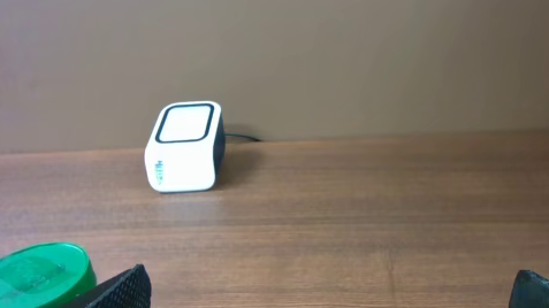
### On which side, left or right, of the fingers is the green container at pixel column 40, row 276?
Should be left.

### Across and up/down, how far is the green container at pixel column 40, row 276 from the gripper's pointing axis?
It's 19.6 cm to the left and 10.9 cm down in the gripper's frame.

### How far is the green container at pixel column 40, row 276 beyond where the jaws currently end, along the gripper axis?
11.8 cm more.

